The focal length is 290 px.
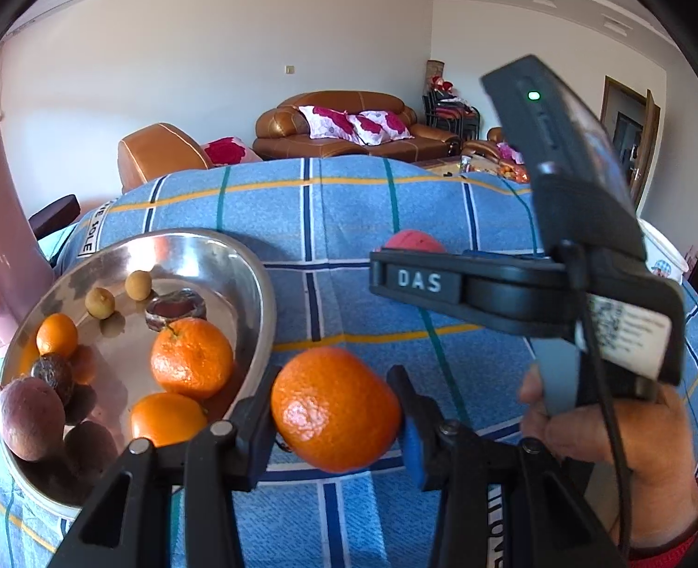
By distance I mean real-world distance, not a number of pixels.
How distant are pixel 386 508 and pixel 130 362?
18.2 centimetres

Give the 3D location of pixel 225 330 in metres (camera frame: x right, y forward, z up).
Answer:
(-0.082, 0.175, -0.030)

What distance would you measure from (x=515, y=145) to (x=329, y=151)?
1944 mm

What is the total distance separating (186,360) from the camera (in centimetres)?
12.0

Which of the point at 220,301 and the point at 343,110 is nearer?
the point at 220,301

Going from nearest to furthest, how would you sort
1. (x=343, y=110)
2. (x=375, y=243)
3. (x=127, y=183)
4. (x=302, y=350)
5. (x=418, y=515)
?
(x=418, y=515) → (x=302, y=350) → (x=375, y=243) → (x=127, y=183) → (x=343, y=110)

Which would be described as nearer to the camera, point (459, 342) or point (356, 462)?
point (356, 462)

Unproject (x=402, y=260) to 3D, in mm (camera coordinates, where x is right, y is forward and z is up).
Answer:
(21, 109, 9)

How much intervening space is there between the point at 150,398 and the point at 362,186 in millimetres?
229

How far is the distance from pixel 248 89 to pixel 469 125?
109.64 inches

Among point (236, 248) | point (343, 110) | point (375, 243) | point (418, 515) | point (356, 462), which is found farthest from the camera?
point (343, 110)

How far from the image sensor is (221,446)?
6.2 cm

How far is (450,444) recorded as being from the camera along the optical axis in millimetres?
65

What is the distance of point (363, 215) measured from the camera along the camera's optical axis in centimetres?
24.4

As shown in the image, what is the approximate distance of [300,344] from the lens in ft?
0.564

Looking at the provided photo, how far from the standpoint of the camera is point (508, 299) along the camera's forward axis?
68 mm

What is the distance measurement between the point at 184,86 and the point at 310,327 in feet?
7.825

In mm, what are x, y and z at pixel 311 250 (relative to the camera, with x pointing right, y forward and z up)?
(-31, 236, 28)

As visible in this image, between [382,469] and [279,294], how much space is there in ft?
0.446

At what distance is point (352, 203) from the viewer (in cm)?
24.4

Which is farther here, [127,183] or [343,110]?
[343,110]

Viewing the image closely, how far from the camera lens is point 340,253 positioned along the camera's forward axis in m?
0.239

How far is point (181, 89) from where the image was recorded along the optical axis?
1509 millimetres
